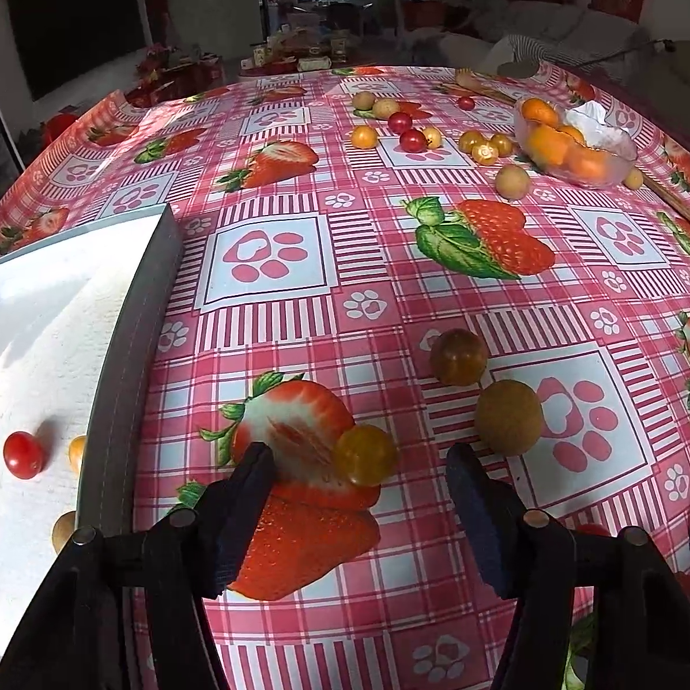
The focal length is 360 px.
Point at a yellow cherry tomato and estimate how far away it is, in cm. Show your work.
Location: (365, 456)
Edge pixels: (350, 480), (385, 431)
Size in the image = √((385 − 350)² + (480 − 431)²) = 60 px
Actual size ≈ 2.0 cm
Distance = focal length × actual size / size in the image = 360 × 2.0 / 60 = 12.0 cm
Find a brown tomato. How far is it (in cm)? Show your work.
Location: (458, 356)
Edge pixels: (429, 356), (488, 358)
Size in the image = √((488 − 429)² + (358 − 356)²) = 59 px
Actual size ≈ 2.3 cm
Distance = focal length × actual size / size in the image = 360 × 2.3 / 59 = 14.0 cm
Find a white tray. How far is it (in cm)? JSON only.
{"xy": [125, 332], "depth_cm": 12.3}
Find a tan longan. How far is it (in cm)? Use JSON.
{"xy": [509, 418], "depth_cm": 11.0}
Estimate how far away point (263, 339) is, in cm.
15.4
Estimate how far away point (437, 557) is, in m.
0.10
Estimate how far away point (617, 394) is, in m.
0.14
